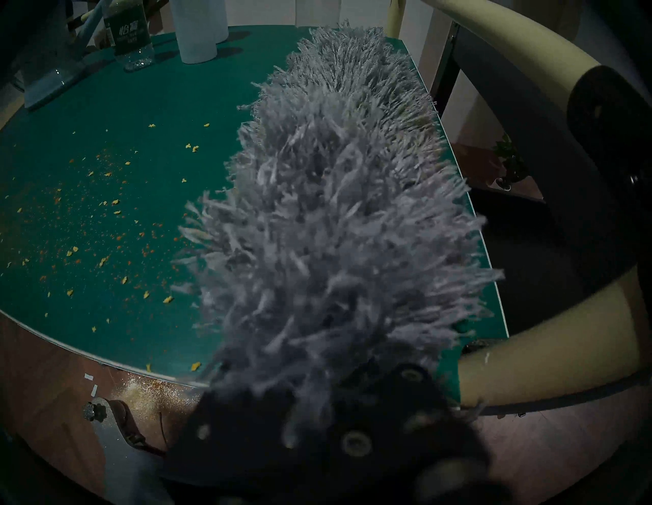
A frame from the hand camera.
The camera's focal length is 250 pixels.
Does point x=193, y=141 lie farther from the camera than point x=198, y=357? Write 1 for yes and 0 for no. 1
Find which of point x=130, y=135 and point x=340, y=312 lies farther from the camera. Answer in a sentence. From the camera's viewpoint, the farther of point x=130, y=135 and point x=340, y=312 is point x=130, y=135.
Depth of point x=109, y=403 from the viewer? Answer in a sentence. In camera coordinates, point x=109, y=403 has a depth of 61.5 cm.
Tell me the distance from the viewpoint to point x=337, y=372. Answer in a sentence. Along the camera's viewing axis, point x=337, y=372 is 6.9 cm out.
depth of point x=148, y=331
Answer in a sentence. The depth at point x=148, y=331 is 11.2 cm.
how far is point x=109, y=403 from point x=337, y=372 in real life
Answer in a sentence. The distance separating point x=337, y=372 and point x=109, y=403 is roughly 96.3 cm.
